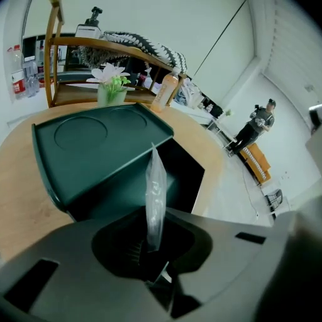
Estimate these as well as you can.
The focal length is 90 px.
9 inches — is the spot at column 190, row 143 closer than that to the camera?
No.
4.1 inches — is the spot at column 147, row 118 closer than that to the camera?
No.
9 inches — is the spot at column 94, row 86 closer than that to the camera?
No.
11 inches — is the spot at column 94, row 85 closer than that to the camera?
No.
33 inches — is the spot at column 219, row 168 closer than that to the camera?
Yes.
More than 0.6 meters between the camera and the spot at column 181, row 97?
Yes.
